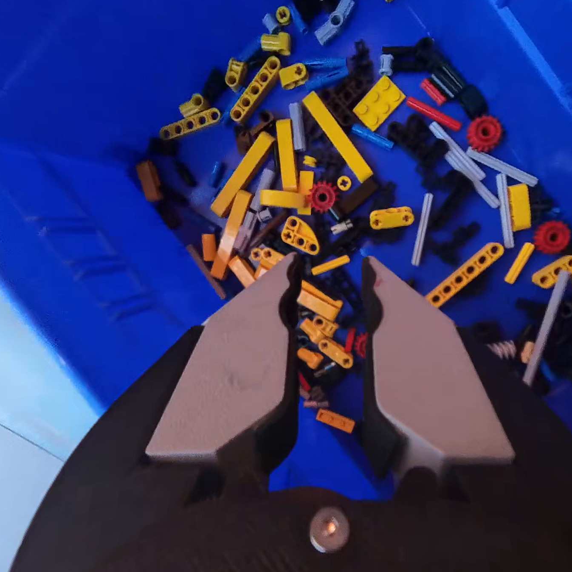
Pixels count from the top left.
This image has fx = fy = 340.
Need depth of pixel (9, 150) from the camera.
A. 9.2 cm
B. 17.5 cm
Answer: B.
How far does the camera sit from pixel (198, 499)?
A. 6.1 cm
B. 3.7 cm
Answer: A.
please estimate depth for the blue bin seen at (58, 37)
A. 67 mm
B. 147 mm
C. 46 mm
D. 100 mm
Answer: B.
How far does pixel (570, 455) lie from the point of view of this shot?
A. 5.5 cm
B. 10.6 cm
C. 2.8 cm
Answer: A.
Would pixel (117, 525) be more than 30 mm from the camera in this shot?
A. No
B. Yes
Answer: B.
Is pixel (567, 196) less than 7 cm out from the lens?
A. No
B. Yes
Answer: A.
